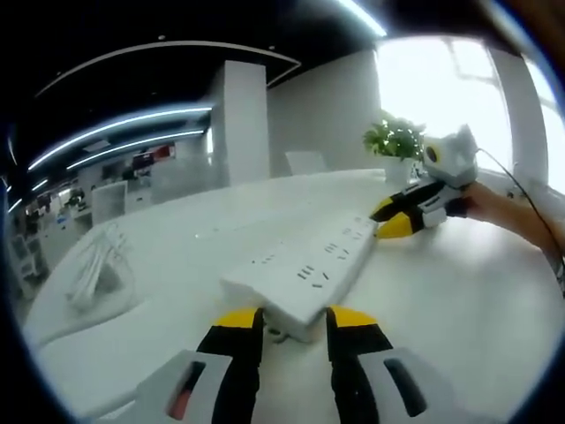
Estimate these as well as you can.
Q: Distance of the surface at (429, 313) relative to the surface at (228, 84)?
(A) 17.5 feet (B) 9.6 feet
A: B
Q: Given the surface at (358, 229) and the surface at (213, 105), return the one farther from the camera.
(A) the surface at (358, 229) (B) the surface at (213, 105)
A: B
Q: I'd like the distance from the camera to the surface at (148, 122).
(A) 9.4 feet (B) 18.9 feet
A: A
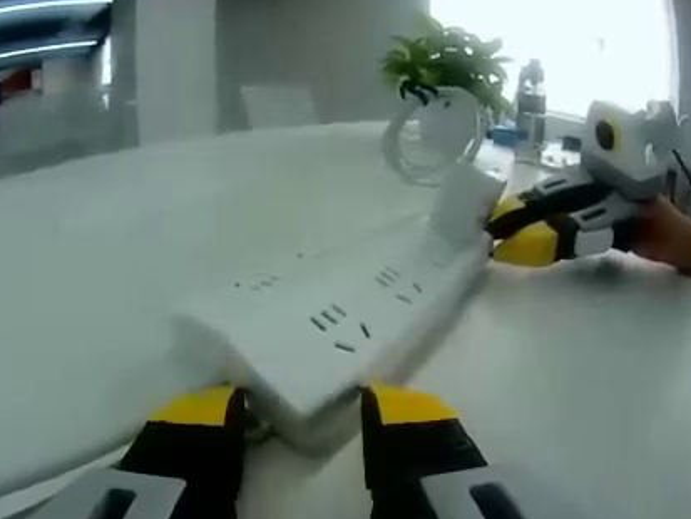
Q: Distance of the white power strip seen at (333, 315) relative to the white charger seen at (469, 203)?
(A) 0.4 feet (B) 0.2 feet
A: A
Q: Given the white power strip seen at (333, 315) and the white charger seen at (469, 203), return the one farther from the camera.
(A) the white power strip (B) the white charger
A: B
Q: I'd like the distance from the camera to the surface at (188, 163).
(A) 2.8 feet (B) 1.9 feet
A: B
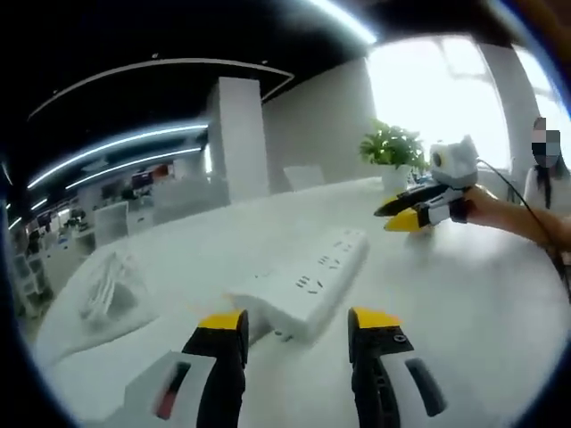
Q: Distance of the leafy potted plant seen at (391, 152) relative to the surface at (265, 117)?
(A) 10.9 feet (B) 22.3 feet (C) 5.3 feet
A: A
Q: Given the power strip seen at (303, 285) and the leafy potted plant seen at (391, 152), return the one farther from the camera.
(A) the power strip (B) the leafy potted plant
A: B
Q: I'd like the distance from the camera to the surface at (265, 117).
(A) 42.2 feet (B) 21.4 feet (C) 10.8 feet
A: C
